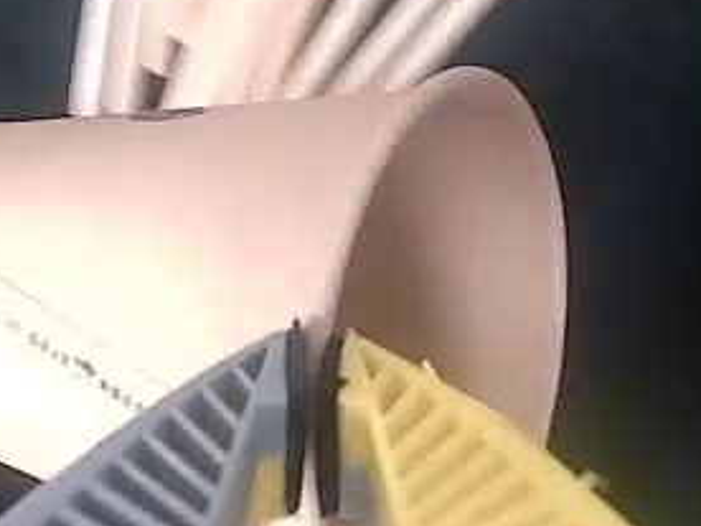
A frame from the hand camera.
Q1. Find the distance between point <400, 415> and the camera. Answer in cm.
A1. 12.1 centimetres

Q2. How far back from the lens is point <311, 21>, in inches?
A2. 10.0 inches

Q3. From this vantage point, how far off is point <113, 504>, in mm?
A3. 102 millimetres

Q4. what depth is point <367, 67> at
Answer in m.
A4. 0.251 metres

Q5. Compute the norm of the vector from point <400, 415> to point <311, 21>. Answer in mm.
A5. 149 millimetres

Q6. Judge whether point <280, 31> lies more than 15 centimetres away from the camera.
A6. yes

